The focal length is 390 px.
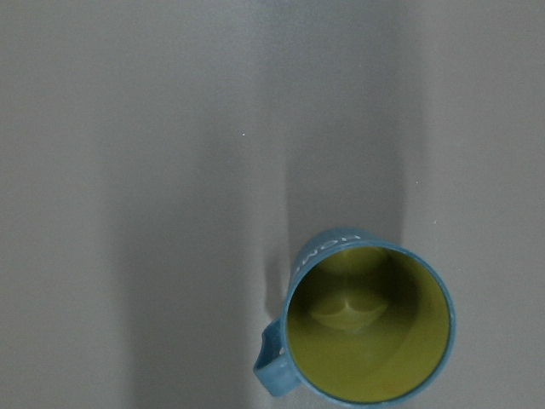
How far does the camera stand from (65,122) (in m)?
0.292

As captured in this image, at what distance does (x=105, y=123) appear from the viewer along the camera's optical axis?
290 millimetres

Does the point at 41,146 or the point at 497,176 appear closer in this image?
the point at 497,176

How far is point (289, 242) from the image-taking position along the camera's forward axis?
28.6 centimetres

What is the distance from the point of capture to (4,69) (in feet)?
0.961

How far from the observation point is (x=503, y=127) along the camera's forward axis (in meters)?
0.272

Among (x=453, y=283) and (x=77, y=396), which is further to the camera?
(x=77, y=396)

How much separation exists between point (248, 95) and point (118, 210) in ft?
0.418

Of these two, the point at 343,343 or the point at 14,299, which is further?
the point at 14,299

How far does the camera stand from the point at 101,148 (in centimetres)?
29.1

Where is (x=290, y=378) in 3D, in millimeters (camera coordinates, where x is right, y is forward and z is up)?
(9, 203, -90)

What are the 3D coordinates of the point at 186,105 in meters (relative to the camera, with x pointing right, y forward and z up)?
(-0.063, 0.286, 0.071)

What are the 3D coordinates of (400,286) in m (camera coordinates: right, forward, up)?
(0.089, 0.277, -0.059)

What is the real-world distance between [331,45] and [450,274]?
0.183 meters

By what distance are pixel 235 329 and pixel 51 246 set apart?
0.153 meters

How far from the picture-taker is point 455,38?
0.271 metres

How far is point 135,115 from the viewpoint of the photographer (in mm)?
288

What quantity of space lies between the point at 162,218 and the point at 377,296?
167mm

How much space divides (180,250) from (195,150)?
0.075 meters

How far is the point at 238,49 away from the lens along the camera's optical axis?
0.281 m

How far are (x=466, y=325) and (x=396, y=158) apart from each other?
12.9 centimetres
